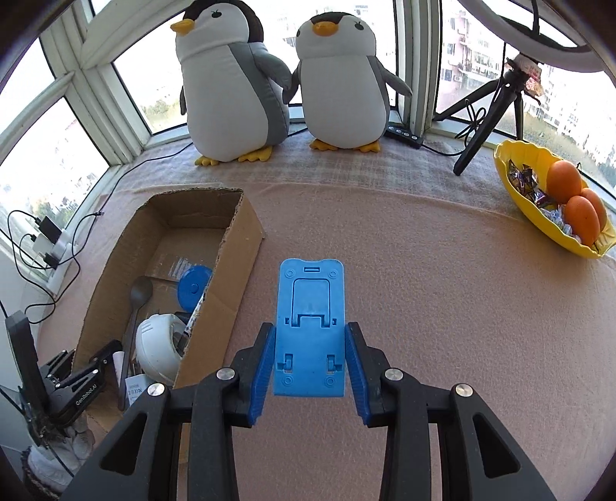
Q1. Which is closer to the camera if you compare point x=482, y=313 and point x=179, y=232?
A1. point x=482, y=313

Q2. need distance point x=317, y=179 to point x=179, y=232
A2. 19.7 centimeters

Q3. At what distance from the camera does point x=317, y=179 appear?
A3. 29.8 centimeters

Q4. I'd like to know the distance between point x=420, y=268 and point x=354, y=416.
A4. 14.8 centimeters

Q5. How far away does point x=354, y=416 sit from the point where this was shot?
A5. 16.2 centimeters

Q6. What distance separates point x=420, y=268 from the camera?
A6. 21.4 centimeters

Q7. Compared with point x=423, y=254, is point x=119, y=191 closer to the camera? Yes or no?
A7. no

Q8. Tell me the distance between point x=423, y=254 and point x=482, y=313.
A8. 8.6 centimeters

